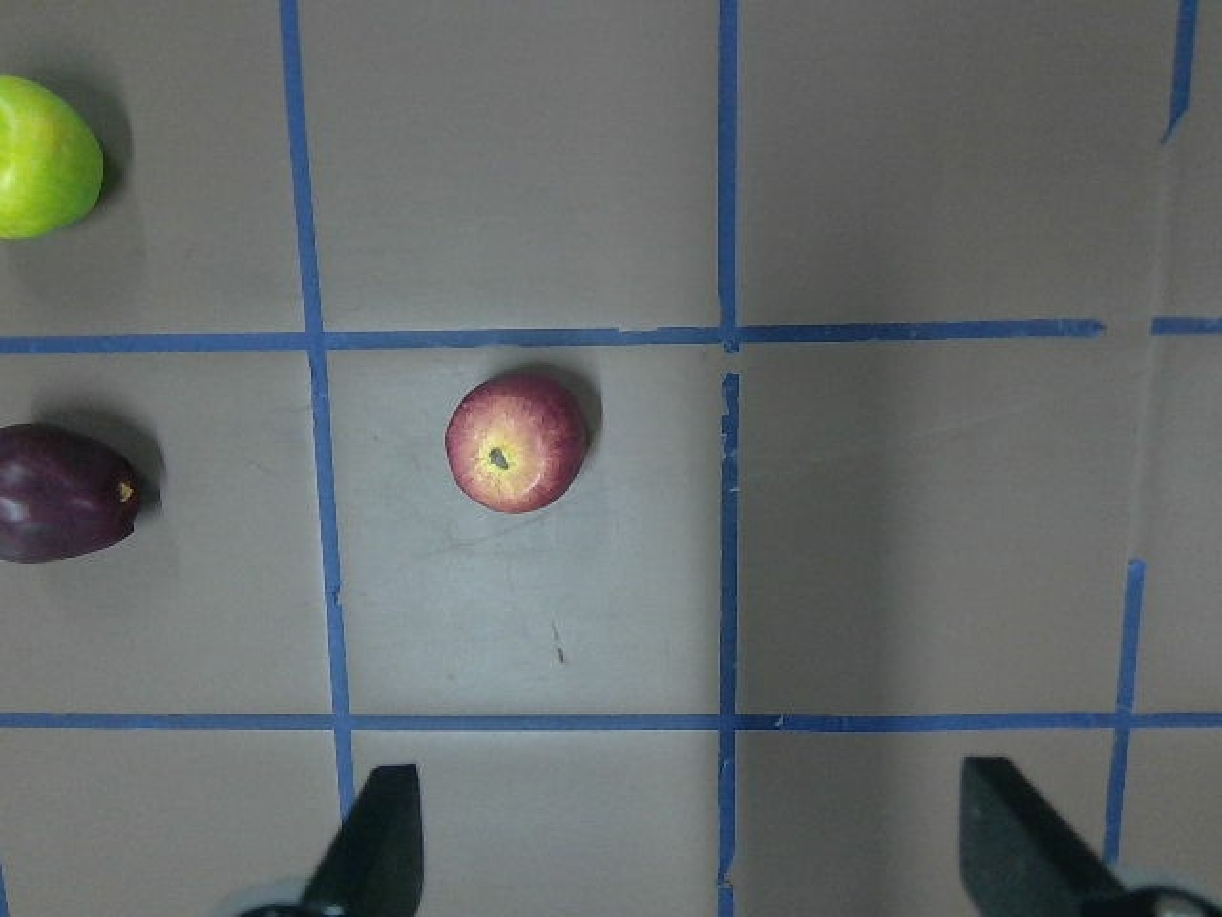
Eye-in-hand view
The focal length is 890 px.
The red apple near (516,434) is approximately 7.4 cm in width.
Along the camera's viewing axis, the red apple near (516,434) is 45.7 cm out.
